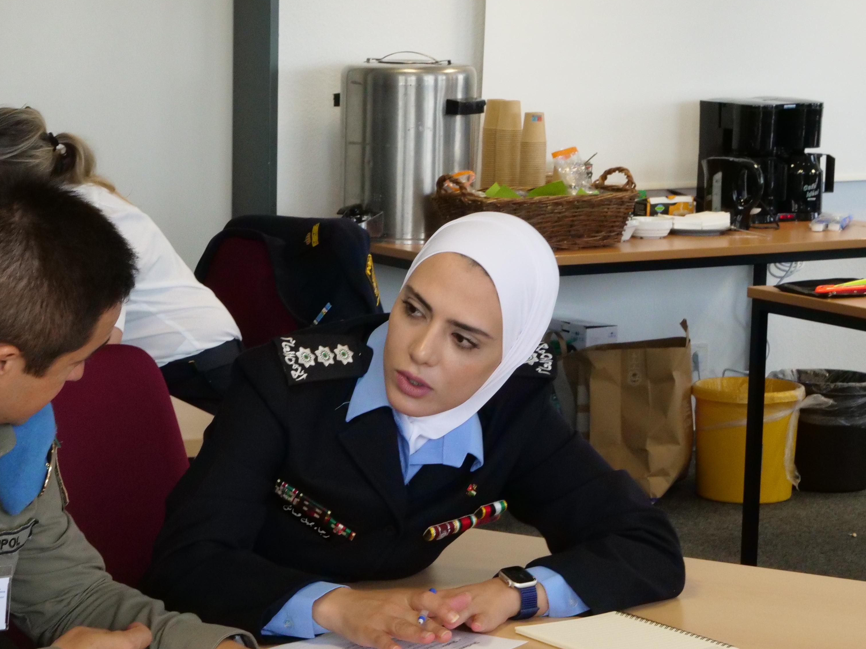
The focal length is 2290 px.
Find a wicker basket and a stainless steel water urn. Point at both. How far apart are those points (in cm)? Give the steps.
Wicker basket: pixel (549, 211), depth: about 397.9 cm
Stainless steel water urn: pixel (406, 135), depth: about 409.3 cm
Offset across the image: about 28.0 cm
Depth offset = 409.3 - 397.9 = 11.4 cm
Total distance = sqrt(offset across the image^2 + depth offset^2) = sqrt(28.0^2 + 11.4^2) = 30.2 cm
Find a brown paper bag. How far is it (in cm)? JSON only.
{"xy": [636, 407], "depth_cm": 420.6}
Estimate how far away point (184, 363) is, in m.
3.372
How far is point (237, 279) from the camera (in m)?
3.588
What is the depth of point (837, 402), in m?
4.288
